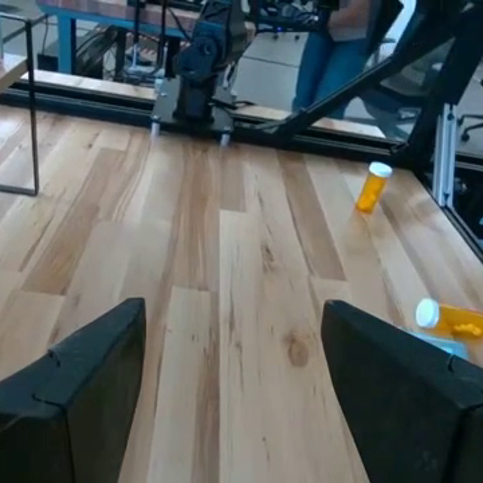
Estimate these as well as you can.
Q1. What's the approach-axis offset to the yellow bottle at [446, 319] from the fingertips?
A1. About 24.9 cm.

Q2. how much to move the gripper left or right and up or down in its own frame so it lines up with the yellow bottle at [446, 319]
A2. 20.9 cm right, 14.2 cm down.

